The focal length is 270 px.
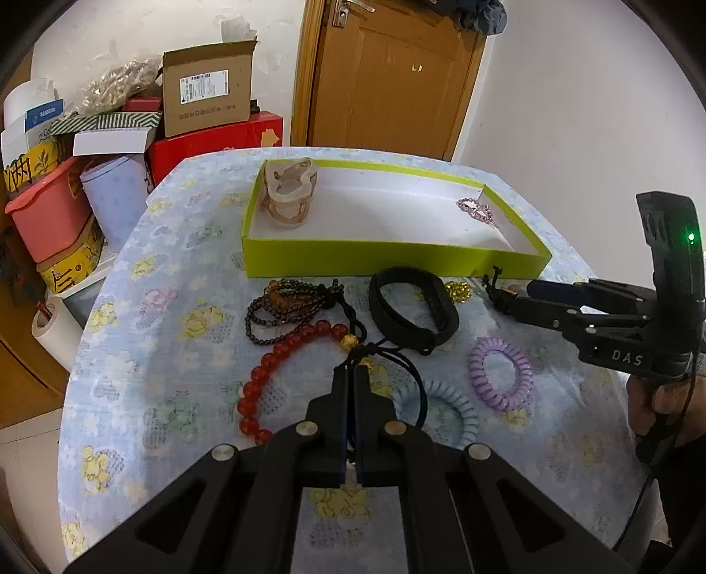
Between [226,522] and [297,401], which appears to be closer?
[226,522]

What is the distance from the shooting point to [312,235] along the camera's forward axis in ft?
0.719

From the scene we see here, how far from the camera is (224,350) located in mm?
141

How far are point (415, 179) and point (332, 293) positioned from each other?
0.209 metres

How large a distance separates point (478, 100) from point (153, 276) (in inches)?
63.27

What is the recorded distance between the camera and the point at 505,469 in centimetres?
5.4

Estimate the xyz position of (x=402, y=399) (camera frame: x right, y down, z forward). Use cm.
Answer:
(2.8, 5.0, 13.3)

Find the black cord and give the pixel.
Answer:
(399, 353)

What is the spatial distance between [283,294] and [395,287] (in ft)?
0.262

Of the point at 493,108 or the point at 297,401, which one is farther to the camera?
the point at 493,108

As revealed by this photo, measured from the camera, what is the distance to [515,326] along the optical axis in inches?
7.32

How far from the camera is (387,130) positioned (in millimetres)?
972

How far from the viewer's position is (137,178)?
1.501 feet

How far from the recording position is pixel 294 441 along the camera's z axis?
0.226 ft

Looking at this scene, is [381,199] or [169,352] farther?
[381,199]

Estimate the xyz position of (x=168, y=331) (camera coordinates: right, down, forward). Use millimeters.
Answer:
(-112, 18, 141)

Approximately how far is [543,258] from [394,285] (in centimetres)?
15.8

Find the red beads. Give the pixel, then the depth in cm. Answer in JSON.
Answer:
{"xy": [282, 353], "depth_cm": 14.2}

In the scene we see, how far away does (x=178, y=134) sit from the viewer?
1.659 ft
